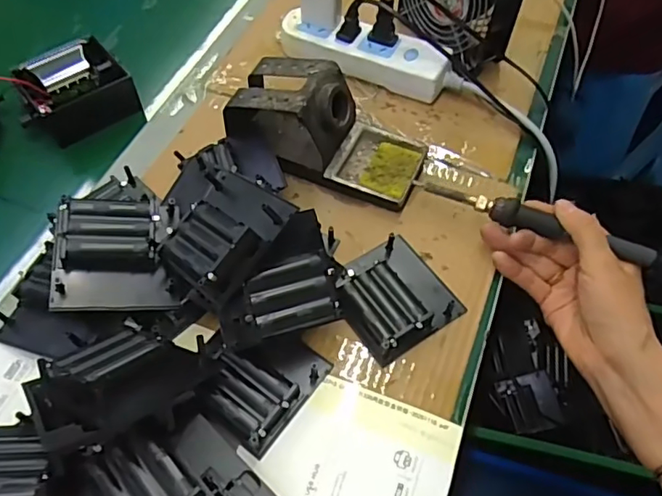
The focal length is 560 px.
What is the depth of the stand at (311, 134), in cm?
45.8
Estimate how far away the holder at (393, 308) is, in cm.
40.4
